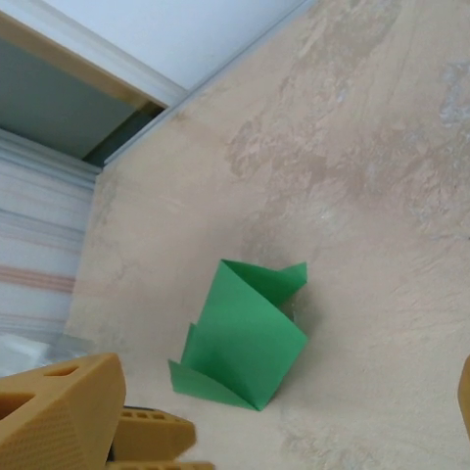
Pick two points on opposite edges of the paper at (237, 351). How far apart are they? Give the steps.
True span ≈ 12.9 cm
Edges: (213, 399), (279, 270)
Span in the image = √((279 - 213)² + (399 - 270)²) = 145 px
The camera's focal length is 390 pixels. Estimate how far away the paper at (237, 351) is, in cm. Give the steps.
Distance from the camera = focal length × true span / span in the image = 390 × 12.9 / 145 = 34.7 cm
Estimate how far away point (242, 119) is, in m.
0.49
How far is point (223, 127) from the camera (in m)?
0.52
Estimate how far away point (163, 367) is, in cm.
45.4
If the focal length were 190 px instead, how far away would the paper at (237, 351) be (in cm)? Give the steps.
Distance from the camera = focal length × true span / span in the image = 190 × 12.9 / 145 = 16.9 cm
